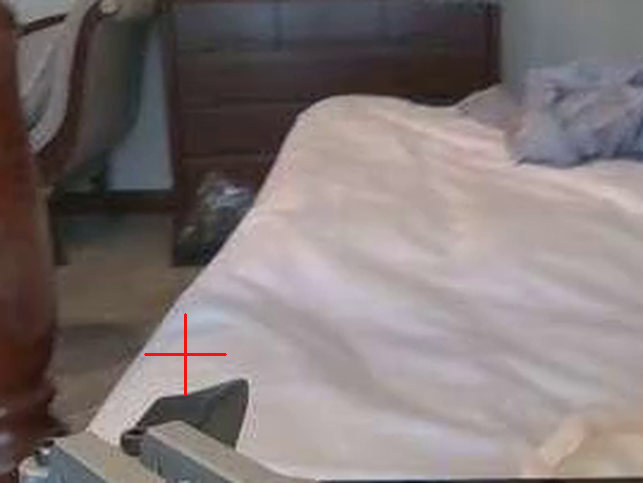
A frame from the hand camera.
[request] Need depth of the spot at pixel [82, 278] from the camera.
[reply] 3.01 meters
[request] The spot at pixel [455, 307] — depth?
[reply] 0.66 meters
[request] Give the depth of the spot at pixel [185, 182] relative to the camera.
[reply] 3.35 meters
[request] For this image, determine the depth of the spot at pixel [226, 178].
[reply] 3.34 meters
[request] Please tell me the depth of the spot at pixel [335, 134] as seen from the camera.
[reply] 1.45 meters
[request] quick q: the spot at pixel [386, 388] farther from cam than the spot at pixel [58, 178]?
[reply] nope
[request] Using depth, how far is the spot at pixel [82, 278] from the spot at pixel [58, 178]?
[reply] 0.34 meters
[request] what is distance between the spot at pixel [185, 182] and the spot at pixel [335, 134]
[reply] 1.97 meters
